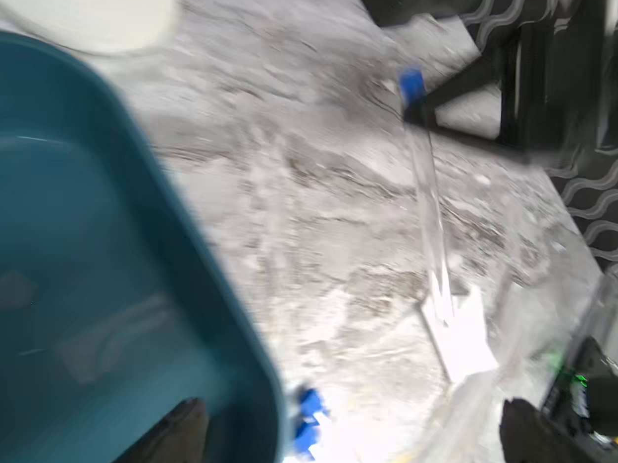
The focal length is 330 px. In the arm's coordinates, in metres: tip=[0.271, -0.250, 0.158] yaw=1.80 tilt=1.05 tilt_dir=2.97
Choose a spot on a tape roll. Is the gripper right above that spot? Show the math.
Tape roll: at (111, 11)
Where the gripper would land: (223, 415)
Gap right in the picture ≈ -0.123 m
Gap up in the picture ≈ 0.243 m
Picture right, in the arm's axes = (cos(yaw), sin(yaw)) = (cos(1.80), sin(1.80)) = (-0.227, 0.974)
Picture up, in the arm's axes = (-sin(yaw), cos(yaw)) = (-0.974, -0.227)
Move = gap right × picture right + gap up × picture up = -0.123 × (-0.227, 0.974) + 0.243 × (-0.974, -0.227) = (-0.209, -0.175) m
Target = tip + move = (0.271, -0.250) + (-0.209, -0.175) = (0.062, -0.425) m
Length of the move = √((-0.209)² + (-0.175)²) = 0.273 m
Lined up (within 0.02 m)? 0.273 ≥ 0.02, so no
